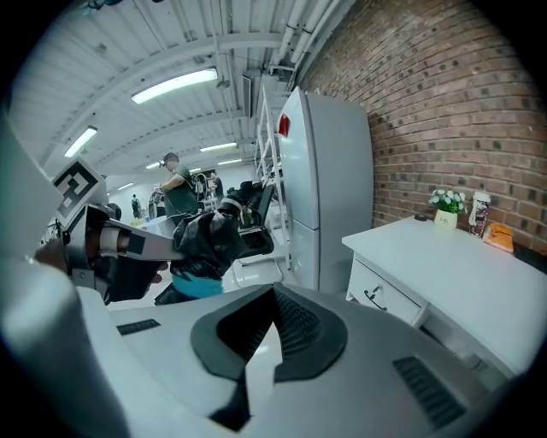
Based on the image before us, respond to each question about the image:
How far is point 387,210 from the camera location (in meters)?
0.749

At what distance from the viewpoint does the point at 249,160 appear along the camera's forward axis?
381.8cm

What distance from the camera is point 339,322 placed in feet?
0.166

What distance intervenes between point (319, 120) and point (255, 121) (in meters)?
2.999

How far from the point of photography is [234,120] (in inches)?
104.13

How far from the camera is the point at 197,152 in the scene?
11.198 feet

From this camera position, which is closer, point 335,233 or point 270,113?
point 335,233

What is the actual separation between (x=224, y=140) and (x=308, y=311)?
4.403 m

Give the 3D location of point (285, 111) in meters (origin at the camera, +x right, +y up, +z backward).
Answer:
(0.077, 0.751, -0.736)

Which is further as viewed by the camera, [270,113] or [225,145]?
[225,145]

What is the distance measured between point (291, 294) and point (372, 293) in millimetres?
487

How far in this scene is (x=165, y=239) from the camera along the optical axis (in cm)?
12.5

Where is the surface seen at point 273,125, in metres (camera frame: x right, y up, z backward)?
(-0.007, 0.889, -1.050)

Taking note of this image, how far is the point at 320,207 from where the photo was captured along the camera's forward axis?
71.2cm

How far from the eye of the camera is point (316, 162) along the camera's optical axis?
64.5 centimetres

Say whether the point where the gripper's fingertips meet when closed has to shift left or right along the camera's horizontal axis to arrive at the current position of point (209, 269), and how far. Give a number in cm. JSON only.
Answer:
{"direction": "left", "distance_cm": 7.3}

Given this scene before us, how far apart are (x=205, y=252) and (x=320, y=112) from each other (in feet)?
2.800

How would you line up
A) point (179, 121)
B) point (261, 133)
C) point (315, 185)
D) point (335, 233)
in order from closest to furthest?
1. point (315, 185)
2. point (335, 233)
3. point (261, 133)
4. point (179, 121)

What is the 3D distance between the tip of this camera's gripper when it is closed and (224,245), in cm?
7.9

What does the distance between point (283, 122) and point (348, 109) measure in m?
0.439

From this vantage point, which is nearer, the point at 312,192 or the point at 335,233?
the point at 312,192

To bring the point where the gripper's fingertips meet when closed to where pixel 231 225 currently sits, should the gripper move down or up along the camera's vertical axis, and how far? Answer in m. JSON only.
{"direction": "up", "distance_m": 0.046}

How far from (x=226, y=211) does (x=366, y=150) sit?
3.171ft

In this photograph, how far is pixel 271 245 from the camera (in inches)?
44.60

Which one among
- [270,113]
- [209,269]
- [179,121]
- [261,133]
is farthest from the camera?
[179,121]

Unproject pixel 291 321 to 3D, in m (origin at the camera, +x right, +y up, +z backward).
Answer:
(0.012, -0.072, -0.078)

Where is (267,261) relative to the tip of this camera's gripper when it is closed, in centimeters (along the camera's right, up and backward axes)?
(-8.2, -48.3, -153.5)
